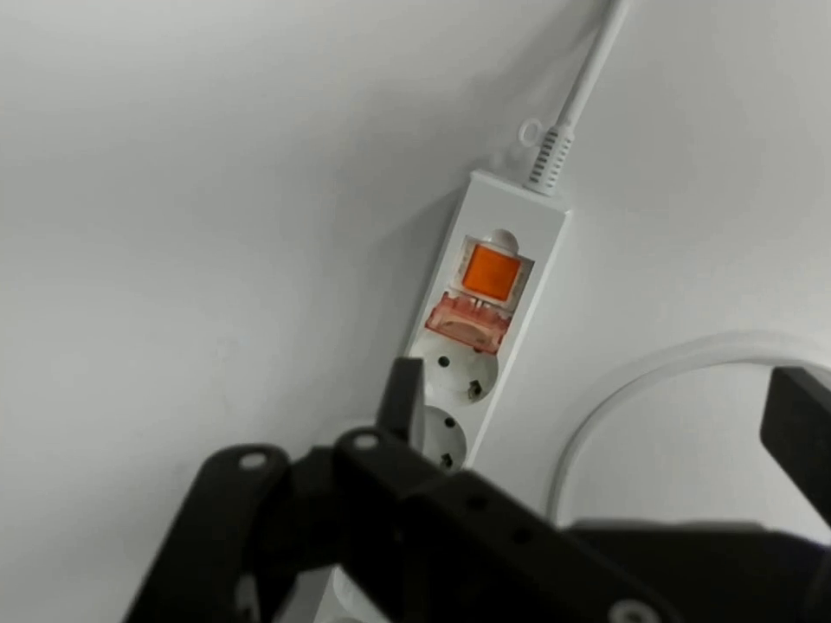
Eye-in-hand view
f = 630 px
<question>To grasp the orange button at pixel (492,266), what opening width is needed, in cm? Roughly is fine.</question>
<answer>2 cm</answer>
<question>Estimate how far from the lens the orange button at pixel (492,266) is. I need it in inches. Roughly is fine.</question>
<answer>11 in</answer>
